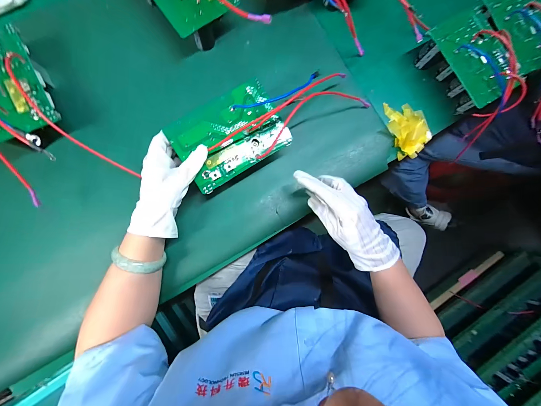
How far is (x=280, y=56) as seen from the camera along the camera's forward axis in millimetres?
418

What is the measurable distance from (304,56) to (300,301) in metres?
0.45

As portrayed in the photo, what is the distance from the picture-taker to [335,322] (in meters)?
0.33

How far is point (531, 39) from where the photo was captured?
396 mm

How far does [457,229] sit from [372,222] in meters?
1.10

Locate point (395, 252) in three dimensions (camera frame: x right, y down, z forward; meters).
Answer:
(0.183, 0.072, 0.337)

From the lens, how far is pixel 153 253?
1.059ft

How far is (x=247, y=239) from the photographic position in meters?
0.39

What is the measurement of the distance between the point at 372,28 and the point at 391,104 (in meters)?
0.14

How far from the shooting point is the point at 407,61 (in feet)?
1.43

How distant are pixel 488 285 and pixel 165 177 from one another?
128.6cm

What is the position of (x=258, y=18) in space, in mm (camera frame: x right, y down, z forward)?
(-14, -217, 272)

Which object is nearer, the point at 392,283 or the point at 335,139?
the point at 392,283

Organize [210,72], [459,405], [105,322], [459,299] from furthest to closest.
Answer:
1. [459,299]
2. [210,72]
3. [105,322]
4. [459,405]

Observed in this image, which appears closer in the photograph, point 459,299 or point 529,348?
point 529,348

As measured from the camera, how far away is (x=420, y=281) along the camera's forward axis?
121.5 centimetres

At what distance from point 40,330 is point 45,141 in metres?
0.34

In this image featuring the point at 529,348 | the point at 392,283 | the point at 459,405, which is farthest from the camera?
the point at 529,348

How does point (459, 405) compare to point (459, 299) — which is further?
point (459, 299)

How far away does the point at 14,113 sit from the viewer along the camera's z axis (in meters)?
0.32

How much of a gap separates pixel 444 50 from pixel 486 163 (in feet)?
1.70

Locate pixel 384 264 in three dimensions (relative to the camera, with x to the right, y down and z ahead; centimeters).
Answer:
(16.0, 8.6, 32.4)

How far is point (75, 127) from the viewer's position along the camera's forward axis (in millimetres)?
364
